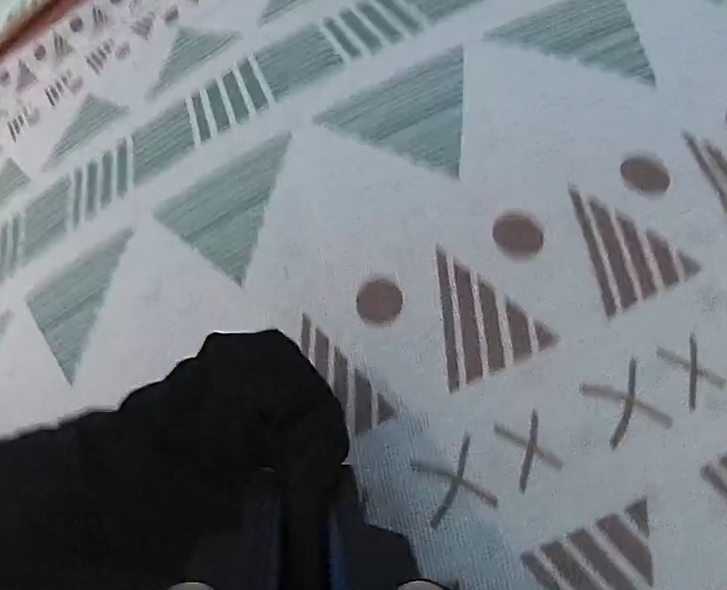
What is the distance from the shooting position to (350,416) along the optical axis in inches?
5.96

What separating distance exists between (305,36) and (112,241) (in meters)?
0.142

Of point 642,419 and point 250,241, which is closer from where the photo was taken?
point 642,419

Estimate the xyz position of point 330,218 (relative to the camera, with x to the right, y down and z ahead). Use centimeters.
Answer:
(-1.1, -2.6, 19.7)

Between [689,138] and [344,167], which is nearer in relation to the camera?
[689,138]

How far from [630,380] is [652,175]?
0.067 meters

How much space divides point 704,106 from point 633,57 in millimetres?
37

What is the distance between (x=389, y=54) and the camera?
9.46 inches

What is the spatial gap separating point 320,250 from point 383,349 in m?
0.047

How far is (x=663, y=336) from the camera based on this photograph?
0.426 ft

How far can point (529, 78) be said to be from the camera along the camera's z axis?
7.85 inches

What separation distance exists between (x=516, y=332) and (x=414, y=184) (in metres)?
0.068

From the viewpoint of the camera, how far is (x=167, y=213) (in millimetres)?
239

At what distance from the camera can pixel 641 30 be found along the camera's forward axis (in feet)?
0.629

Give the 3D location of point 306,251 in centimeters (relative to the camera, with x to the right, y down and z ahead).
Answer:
(-1.9, -1.5, 19.3)

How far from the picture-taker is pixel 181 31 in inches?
13.78

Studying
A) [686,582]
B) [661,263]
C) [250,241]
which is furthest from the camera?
[250,241]

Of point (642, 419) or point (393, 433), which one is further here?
point (393, 433)

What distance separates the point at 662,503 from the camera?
0.357ft

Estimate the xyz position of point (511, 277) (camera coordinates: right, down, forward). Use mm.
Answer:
(41, -5, 157)

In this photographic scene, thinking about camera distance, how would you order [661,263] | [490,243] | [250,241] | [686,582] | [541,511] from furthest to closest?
[250,241], [490,243], [661,263], [541,511], [686,582]

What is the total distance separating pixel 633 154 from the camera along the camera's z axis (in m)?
0.164

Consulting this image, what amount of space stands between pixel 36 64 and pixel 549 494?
21.09 inches
